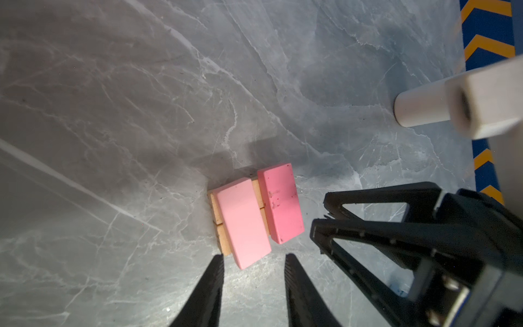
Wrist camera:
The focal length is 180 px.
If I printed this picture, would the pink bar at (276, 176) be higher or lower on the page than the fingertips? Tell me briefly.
The pink bar at (276, 176) is higher in the picture.
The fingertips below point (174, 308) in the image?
No.
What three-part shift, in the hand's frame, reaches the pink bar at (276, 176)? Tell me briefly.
Estimate: 2.0 cm to the right, 0.6 cm up and 7.2 cm forward.
